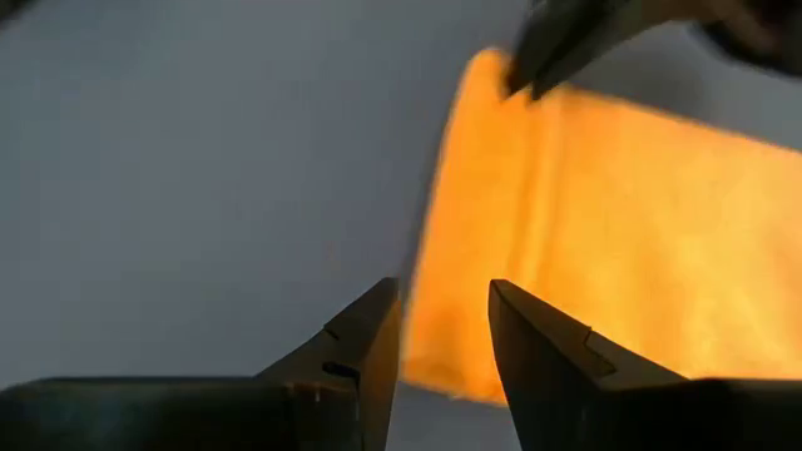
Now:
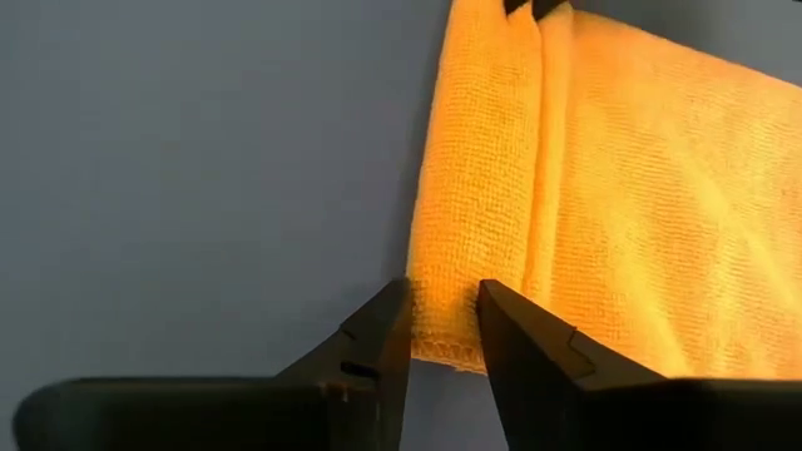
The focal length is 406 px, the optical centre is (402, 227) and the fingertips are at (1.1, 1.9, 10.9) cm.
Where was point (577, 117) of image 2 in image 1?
[565, 180]
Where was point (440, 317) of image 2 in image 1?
[435, 344]
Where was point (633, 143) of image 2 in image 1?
[616, 202]
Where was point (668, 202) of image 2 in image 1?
[648, 256]
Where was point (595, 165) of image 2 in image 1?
[580, 222]
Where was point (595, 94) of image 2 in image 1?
[585, 161]
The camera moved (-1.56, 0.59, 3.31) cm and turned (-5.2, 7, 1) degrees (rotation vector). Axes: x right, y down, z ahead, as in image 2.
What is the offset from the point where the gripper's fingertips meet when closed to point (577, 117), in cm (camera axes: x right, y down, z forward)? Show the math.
Same point in image 1: (565, 180)
Lens distortion: small
Corrected for the turn = (565, 180) rotated by (5.2, -7, -1) degrees = (511, 142)
Disparity in x = 511 - 577 = -66 px
Pixels from centre = 511 - 402 = 109 px
Depth = (focal length × move right - pixels from centre × move ahead) / disparity = (406 × (-1.56) - 109 × 3.31) / (-66) = (-633.36 - 360.79) / (-66) = -994.15 / (-66) = 15.1 cm
Right of the camera = (x - centre x) × depth / focal length = (577 - 402) × 15.1 / 406 = 6.5 cm
Down from the camera = (y - centre y) × depth / focal length = (117 - 227) × 15.1 / 406 = -4.1 cm
Offset = (right, down, depth) - fingertips = (6.5, -4.1, 15.1) - (1.1, 1.9, 10.9) = (5.4, -6.0, 4.2) cm
If I closed now, would that point be between the fingertips? no
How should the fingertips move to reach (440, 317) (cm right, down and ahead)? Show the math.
Same point in image 1: (435, 344)
Lens distortion: small
Corrected for the turn = (435, 344) rotated by (5.2, -7, -1) degrees = (387, 305)
Disparity in x = 387 - 440 = -53 px
Pixels from centre = 387 - 402 = -15 px
Depth = (focal length × move right - pixels from centre × move ahead) / disparity = (406 × (-1.56) - (-15) × 3.31) / (-53) = (-633.36 - (-49.65)) / (-53) = -583.71 / (-53) = 11.0 cm
Right of the camera = (x - centre x) × depth / focal length = (440 - 402) × 11.0 / 406 = 1.0 cm
Down from the camera = (y - centre y) × depth / focal length = (317 - 227) × 11.0 / 406 = 2.4 cm
Offset = (right, down, depth) - fingertips = (1.0, 2.4, 11.0) - (1.1, 1.9, 10.9) = (-0.1, 0.5, 0.1) cm
If I closed now, would that point be between the fingertips? yes
